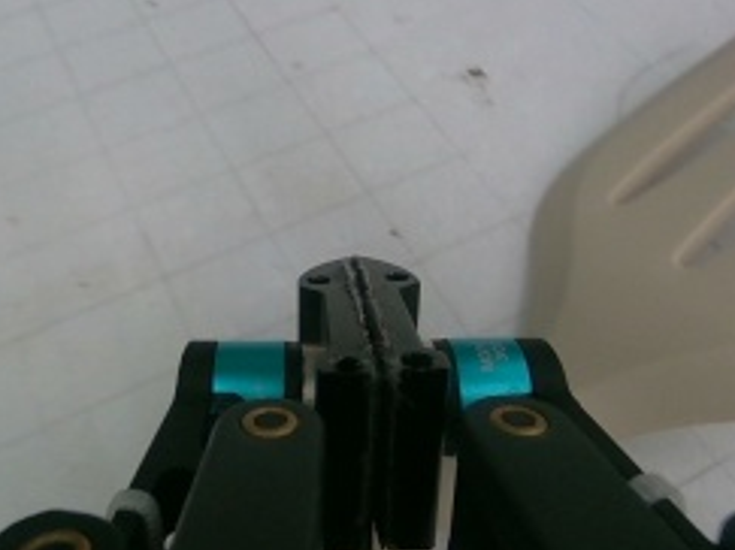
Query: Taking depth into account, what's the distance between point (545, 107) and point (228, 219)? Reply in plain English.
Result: About 8.0 centimetres apart.
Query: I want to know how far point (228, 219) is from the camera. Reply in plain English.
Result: I'd estimate 13.9 centimetres.
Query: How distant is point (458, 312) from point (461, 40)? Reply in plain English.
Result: Straight line: 7.9 centimetres.
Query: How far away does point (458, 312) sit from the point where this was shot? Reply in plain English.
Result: Estimated at 13.1 centimetres.
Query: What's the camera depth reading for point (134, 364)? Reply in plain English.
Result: About 12.0 centimetres from the camera.
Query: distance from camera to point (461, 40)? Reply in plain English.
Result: The camera is 17.3 centimetres from point (461, 40).
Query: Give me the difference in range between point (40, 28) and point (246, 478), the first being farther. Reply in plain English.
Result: by 11.3 centimetres
